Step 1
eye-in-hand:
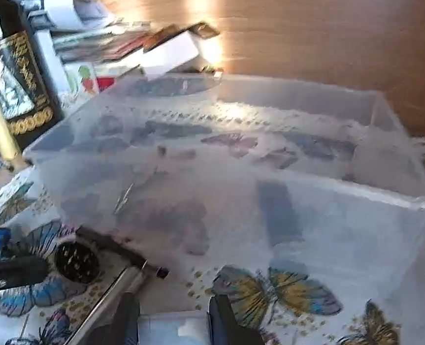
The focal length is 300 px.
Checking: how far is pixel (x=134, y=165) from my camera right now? About 16.0 cm.
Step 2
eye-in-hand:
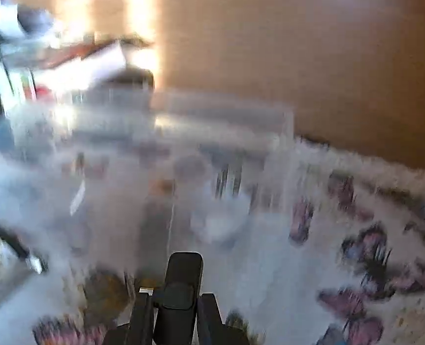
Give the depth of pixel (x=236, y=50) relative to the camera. About 37.2 cm.
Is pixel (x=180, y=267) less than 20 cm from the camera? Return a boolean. True
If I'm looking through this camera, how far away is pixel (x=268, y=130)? About 29.1 cm.
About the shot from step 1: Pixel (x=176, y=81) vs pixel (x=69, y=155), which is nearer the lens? Pixel (x=69, y=155).
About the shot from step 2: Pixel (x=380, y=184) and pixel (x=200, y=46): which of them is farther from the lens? Pixel (x=200, y=46).
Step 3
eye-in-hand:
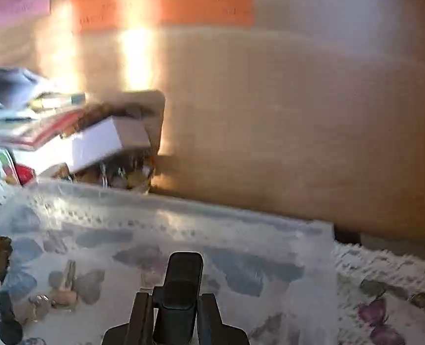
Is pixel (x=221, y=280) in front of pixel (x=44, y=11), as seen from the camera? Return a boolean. True
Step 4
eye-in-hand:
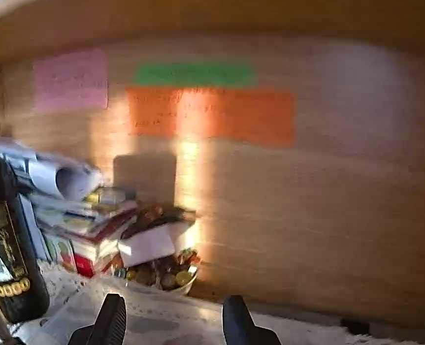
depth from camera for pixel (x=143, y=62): About 35.6 cm.
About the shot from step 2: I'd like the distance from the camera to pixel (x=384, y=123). About 36.2 cm.
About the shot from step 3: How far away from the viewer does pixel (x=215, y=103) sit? About 31.9 cm.
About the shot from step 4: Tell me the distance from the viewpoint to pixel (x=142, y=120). About 38.0 cm.
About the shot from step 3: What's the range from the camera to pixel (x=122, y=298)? About 22.2 cm.
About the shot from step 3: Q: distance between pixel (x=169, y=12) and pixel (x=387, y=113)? About 24.0 cm.
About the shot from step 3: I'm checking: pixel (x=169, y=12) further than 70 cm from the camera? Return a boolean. False
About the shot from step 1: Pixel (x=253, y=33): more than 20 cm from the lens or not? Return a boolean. True
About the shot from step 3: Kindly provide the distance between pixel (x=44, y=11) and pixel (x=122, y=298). About 34.8 cm.
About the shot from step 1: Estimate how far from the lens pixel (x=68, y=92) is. About 34.0 cm.
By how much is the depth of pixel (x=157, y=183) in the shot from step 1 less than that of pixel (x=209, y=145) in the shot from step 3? 17.7 cm.
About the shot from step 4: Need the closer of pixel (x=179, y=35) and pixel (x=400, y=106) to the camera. Pixel (x=400, y=106).
